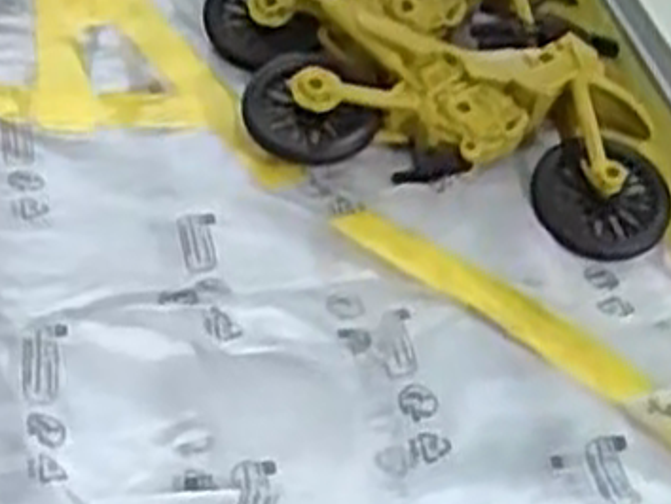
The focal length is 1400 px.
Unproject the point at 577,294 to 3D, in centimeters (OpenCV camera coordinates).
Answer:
(6.3, 1.1, 36.5)

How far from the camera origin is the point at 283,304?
0.35 m

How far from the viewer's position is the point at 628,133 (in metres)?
0.41

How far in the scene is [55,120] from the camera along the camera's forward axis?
392 mm

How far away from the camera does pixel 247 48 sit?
41.2 centimetres

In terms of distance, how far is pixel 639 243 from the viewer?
1.262 feet

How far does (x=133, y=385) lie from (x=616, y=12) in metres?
0.21

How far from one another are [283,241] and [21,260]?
69mm

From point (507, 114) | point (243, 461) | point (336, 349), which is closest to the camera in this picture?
point (243, 461)

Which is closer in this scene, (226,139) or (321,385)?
(321,385)

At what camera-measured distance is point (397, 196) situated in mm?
381

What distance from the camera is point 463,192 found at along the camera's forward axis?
38.5 centimetres

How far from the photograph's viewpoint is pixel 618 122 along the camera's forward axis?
0.41 m

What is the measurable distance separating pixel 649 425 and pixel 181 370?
0.11m

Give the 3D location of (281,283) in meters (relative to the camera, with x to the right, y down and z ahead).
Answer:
(-0.014, 0.008, 0.353)

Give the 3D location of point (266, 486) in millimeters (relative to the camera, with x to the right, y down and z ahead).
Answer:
(-15, 51, 305)

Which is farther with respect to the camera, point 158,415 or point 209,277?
point 209,277

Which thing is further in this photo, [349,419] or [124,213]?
[124,213]

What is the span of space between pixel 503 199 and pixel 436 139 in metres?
0.03

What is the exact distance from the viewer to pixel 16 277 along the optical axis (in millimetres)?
335

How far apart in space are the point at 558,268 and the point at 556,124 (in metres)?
0.05

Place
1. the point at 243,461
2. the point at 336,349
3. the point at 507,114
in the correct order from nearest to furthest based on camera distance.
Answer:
the point at 243,461 < the point at 336,349 < the point at 507,114

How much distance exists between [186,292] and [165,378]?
0.104 feet
